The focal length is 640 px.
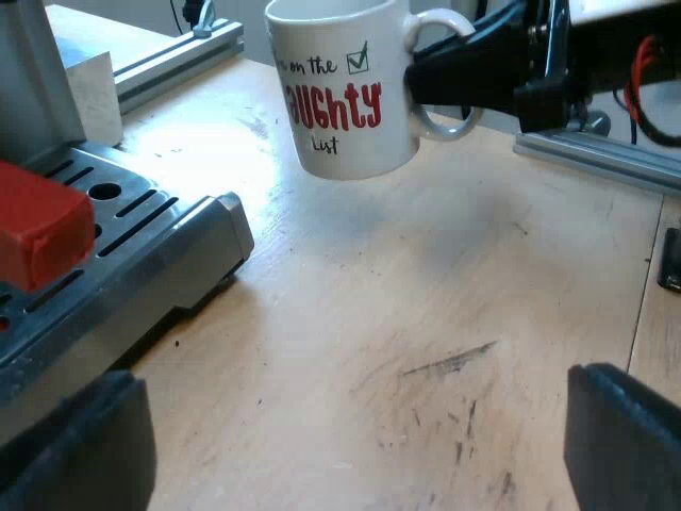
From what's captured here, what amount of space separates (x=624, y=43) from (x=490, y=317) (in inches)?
7.18

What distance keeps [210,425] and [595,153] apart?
41.0 cm

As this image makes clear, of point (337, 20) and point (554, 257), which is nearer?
point (337, 20)

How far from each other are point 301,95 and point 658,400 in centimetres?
28.3

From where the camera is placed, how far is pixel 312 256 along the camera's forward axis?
1.475 ft

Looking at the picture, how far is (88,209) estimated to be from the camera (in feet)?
0.477

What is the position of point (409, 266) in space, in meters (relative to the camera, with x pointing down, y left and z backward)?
(-0.003, -0.042, -0.450)

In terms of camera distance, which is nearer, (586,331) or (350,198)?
(586,331)

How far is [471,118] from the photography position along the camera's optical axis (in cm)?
36.3

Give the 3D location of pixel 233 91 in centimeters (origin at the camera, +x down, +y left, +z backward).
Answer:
(-18.0, 11.5, -64.4)

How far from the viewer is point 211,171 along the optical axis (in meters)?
0.524

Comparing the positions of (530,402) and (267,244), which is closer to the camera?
(530,402)

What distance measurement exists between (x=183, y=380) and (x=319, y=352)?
7.8 cm

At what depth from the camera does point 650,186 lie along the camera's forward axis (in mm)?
556

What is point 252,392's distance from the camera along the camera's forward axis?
13.85 inches

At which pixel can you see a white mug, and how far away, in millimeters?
(341, 91), 339 millimeters

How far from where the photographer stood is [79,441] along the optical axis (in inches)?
3.62

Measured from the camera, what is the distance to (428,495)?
0.312 meters
